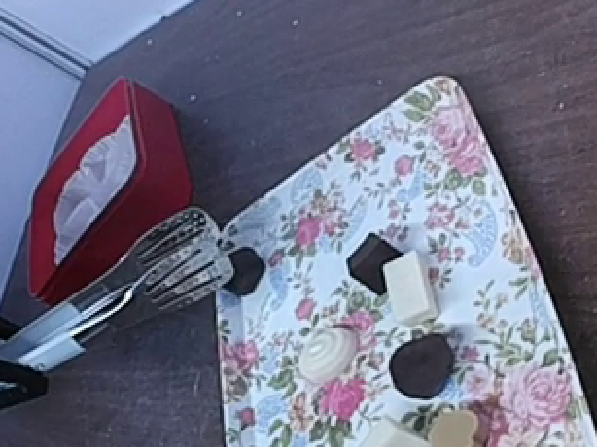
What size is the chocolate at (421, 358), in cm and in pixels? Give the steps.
Real size ≈ 3.0 cm
Edge pixels: (421, 337), (421, 397)
Size in the image = 397 − 337 = 60 px
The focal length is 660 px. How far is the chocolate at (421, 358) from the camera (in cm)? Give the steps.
Depth = focal length × real size ÷ size in the image = 660 × 3.0 ÷ 60 = 33.0 cm
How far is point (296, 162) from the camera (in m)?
0.478
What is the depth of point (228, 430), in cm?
39.8
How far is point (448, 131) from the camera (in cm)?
37.9
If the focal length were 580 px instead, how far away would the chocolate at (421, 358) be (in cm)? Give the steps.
Depth = focal length × real size ÷ size in the image = 580 × 3.0 ÷ 60 = 29.0 cm
